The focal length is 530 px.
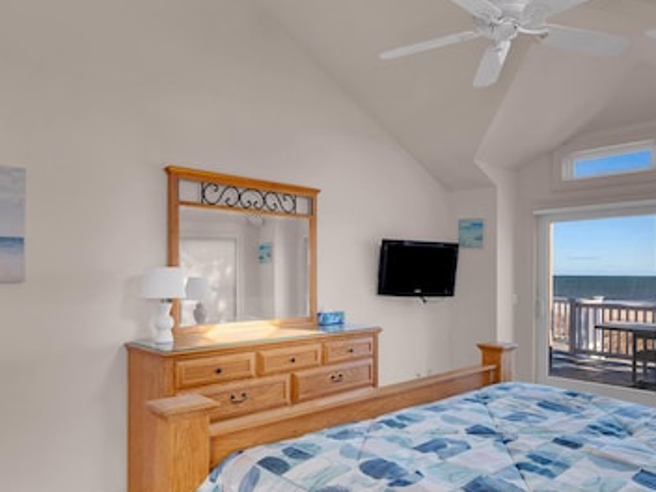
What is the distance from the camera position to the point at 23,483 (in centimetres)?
284

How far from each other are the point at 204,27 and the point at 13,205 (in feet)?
5.55

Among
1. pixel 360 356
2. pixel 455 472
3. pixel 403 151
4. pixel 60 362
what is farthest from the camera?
pixel 403 151

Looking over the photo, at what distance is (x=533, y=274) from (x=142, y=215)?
11.7ft

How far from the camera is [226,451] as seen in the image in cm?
187

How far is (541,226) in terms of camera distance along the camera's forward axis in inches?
199

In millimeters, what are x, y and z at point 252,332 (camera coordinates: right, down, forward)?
(-508, 598, 3691)

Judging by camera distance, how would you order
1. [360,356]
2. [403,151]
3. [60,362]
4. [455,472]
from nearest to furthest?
1. [455,472]
2. [60,362]
3. [360,356]
4. [403,151]

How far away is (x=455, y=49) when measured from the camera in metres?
3.72

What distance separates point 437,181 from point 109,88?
314cm

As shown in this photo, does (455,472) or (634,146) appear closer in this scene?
(455,472)

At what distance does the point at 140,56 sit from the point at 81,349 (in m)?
1.78

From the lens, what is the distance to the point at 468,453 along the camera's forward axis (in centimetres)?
180

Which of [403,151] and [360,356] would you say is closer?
[360,356]

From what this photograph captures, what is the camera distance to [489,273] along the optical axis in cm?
496

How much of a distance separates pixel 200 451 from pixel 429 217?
3808mm

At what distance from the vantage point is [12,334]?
9.32ft

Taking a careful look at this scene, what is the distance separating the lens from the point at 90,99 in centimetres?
315

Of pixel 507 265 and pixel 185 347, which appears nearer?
pixel 185 347

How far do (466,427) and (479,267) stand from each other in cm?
312

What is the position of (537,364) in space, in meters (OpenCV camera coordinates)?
(2.02, 1.14, 5.00)

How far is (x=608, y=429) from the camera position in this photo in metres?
2.07

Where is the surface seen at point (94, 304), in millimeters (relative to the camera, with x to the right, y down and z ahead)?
(-1328, 339, 3123)
